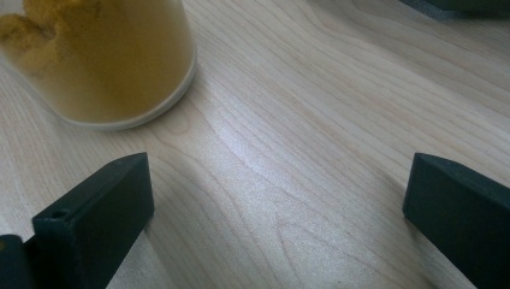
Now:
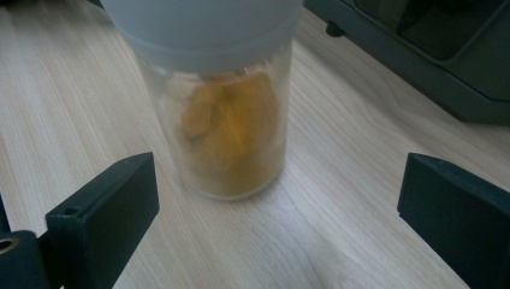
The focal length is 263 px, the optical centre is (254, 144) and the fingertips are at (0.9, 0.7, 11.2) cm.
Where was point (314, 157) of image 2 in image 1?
[245, 73]
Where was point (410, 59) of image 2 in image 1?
out of view
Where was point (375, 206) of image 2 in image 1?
[329, 125]
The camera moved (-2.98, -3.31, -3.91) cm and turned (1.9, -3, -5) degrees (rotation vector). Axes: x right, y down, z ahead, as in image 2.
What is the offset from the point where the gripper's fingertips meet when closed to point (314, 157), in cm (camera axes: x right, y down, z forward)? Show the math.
Match in image 1: (245, 73)
Lens distortion: small
Without the rotation = (245, 73) rotated by (-1.9, 3, 5) degrees = (265, 82)
Shift in y = 82 − 157 = -75 px
Pixels from centre = 82 − 144 = -62 px
Depth = (focal length × move down − pixels from centre × move ahead) ÷ shift = (263 × (-3.31) − (-62) × (-3.91)) ÷ (-75) = (-870.53 − 242.42) ÷ (-75) = -1112.95 ÷ (-75) = 14.8 cm
Right of the camera = (x − centre x) × depth ÷ focal length = (314 − 254) × 14.8 ÷ 263 = 3.4 cm
Down from the camera = (y − centre y) × depth ÷ focal length = (157 − 144) × 14.8 ÷ 263 = 0.7 cm
From the fingertips = (right, down, depth) − fingertips = (3.4, 0.7, 14.8) − (0.9, 0.7, 11.2) = (2.5, 0.0, 3.6) cm
Between the fingers? no
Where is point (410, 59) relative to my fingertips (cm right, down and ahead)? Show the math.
Match in image 1: out of view, so can't triangulate
Depth ≈ 15.9 cm
Right of the camera ≈ 9.6 cm
Down from the camera ≈ -5.2 cm
From the fingertips = (right, down, depth) − fingertips = (9.6, -5.2, 15.9) − (0.9, 0.7, 11.2) = (8.7, -5.9, 4.7) cm
Between the fingers? no
